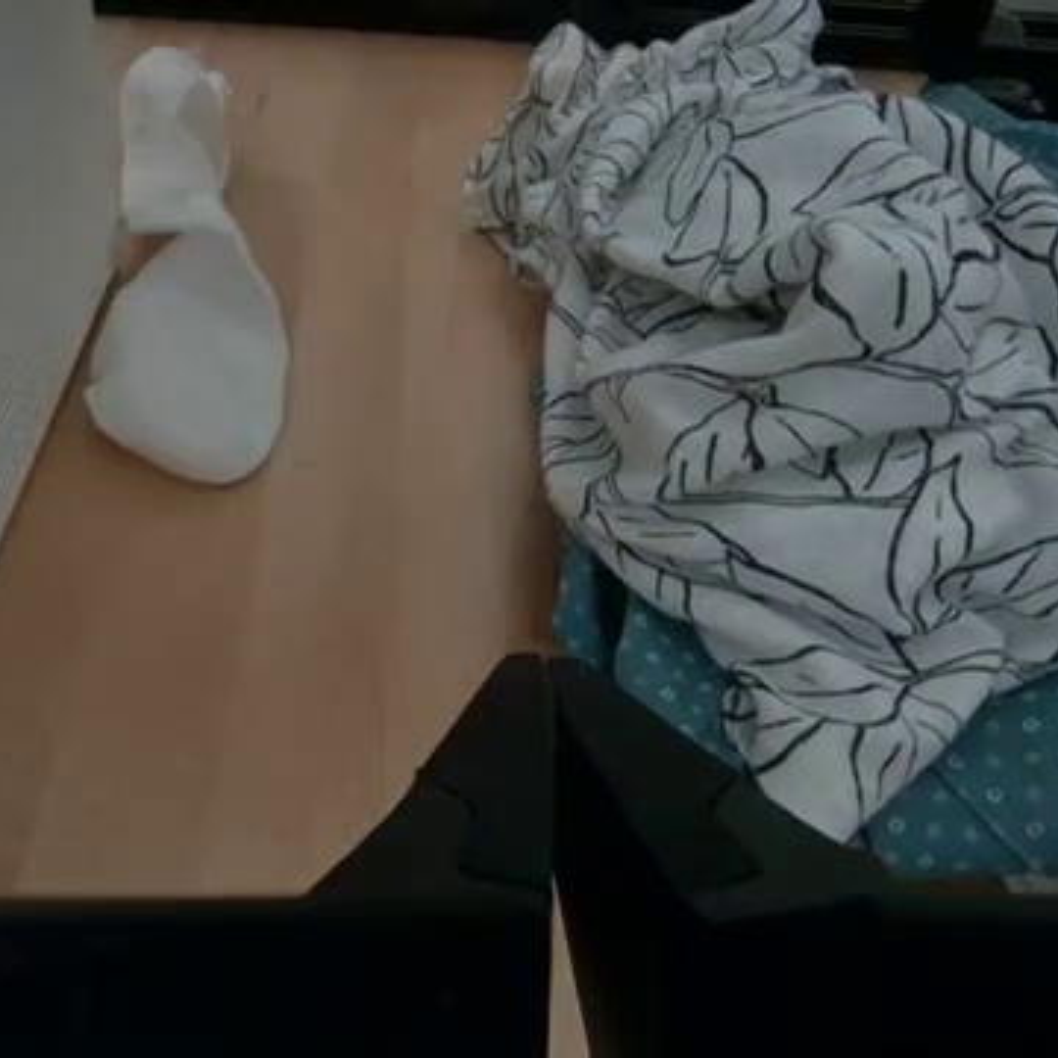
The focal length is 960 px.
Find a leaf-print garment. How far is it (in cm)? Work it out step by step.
Pixel: (865, 445)
Opposite edges: (572, 531), (1043, 180)
Apparent span = √((1043 − 572)² + (531 − 180)²) = 587 px
Actual span ≈ 14.8 cm
Distance = focal length × actual span / apparent span = 960 × 14.8 / 587 = 24.2 cm
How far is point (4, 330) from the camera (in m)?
0.27
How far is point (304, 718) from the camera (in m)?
0.24
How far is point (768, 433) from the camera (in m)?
0.23
